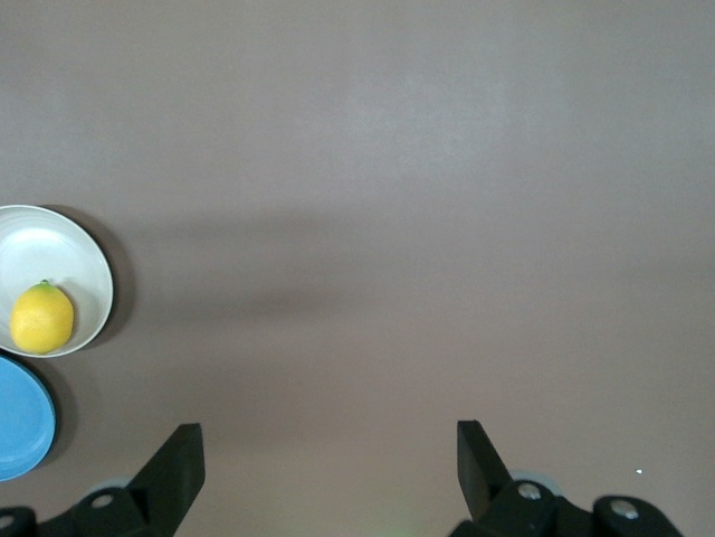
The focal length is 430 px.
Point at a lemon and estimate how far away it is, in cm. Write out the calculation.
Pixel: (41, 318)
Opposite edges: (23, 293), (59, 347)
Size in the image = sqrt((59 - 23)^2 + (347 - 293)^2) = 65 px
Physical size ≈ 7.5 cm
Depth = focal length * physical size / size in the image = 430 * 7.5 / 65 = 49.6 cm
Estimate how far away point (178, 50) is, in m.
0.510
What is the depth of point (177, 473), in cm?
12.7
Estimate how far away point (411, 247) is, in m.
0.565
